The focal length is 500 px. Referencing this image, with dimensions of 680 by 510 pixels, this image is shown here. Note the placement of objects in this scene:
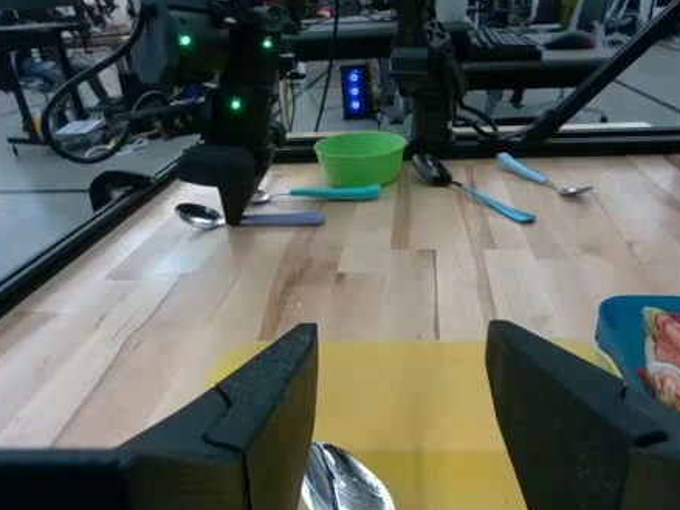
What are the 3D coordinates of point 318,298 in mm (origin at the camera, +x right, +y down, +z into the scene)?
(-18, 36, 419)

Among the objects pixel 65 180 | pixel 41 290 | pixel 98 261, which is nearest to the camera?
pixel 41 290

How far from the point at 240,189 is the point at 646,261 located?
0.386m

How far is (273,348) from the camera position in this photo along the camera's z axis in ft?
0.302

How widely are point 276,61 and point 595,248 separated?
0.345 metres

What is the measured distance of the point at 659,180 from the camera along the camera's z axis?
58.9cm

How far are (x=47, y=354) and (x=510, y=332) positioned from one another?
38.5 cm

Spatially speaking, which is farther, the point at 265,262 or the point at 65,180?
the point at 65,180

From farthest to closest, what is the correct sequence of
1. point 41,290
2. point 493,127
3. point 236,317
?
point 493,127, point 41,290, point 236,317

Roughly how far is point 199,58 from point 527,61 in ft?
2.930

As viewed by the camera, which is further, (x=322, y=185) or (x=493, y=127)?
(x=493, y=127)

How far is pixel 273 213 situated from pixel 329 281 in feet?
0.605

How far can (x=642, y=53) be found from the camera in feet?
2.078

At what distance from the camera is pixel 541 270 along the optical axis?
42.9 cm

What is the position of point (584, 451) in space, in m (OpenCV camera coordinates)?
(0.033, 0.027, 0.067)

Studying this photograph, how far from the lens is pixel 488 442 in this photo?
270 millimetres

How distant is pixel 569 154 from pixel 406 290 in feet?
1.380

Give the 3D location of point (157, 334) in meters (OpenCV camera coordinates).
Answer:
(-0.141, 0.061, 0.392)

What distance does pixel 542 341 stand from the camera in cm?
9.2

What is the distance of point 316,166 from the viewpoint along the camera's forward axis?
738mm

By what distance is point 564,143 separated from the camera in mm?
693

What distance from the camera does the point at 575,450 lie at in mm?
69

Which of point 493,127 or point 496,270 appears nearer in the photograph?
point 496,270
